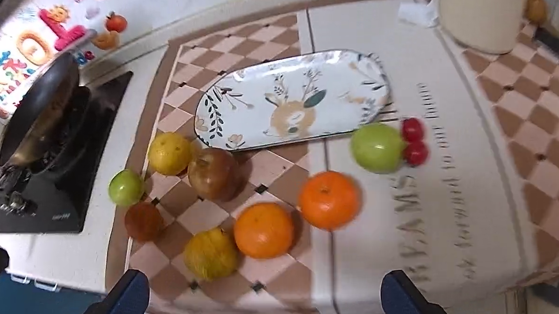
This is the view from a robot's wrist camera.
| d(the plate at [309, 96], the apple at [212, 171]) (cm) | 17.1 |
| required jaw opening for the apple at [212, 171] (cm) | 6.0 |
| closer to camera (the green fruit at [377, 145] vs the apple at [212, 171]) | green fruit |
